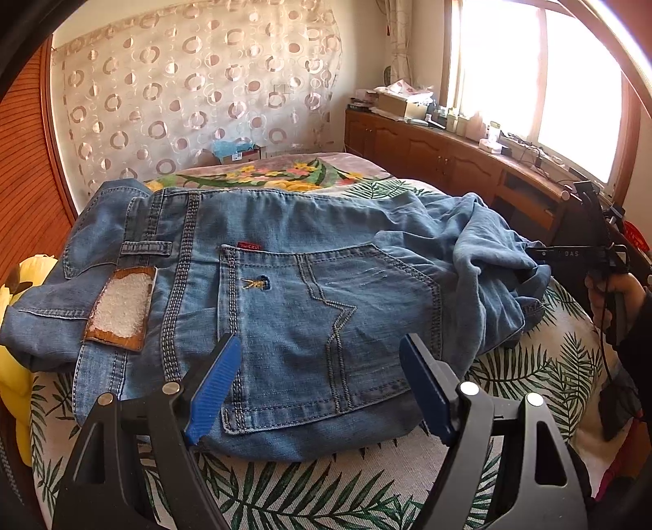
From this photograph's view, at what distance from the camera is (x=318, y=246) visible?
21.5 cm

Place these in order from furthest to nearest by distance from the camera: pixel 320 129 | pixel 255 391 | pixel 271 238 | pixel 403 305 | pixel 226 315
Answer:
1. pixel 320 129
2. pixel 271 238
3. pixel 403 305
4. pixel 226 315
5. pixel 255 391

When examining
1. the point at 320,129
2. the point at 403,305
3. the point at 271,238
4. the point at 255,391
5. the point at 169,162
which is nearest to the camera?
the point at 255,391

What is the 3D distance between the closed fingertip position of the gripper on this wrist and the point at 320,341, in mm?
22

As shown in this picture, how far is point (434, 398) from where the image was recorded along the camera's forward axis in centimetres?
7.2

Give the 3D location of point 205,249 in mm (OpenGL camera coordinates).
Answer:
(-88, 19, -181)

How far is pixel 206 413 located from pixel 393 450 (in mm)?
112

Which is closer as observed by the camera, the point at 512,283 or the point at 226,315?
the point at 226,315

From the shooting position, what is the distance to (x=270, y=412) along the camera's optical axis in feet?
0.403

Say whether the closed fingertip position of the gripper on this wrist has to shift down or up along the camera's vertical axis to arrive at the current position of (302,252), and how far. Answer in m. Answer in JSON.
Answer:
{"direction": "up", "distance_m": 0.053}

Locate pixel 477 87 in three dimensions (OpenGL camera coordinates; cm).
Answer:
(106.1, 126.1, -108.8)

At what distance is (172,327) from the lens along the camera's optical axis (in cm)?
13.5

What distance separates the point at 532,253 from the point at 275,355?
1.071ft

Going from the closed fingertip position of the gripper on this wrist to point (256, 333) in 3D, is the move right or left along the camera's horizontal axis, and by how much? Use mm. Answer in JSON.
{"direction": "left", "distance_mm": 38}

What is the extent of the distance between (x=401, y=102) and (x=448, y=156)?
0.520 metres

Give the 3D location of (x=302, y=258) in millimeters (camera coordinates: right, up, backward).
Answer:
(-14, 13, -202)

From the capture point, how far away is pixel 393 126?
142.4cm

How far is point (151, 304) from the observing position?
0.480 feet

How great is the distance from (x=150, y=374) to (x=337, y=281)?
14.4 centimetres

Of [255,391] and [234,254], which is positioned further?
[234,254]

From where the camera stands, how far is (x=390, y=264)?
0.199m

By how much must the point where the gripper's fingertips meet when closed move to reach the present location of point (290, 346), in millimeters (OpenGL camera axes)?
(-17, -8, -17)

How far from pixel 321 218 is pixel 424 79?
6.297 ft

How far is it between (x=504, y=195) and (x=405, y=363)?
1281 millimetres

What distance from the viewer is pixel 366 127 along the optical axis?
163.6cm

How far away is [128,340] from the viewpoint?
0.125 metres
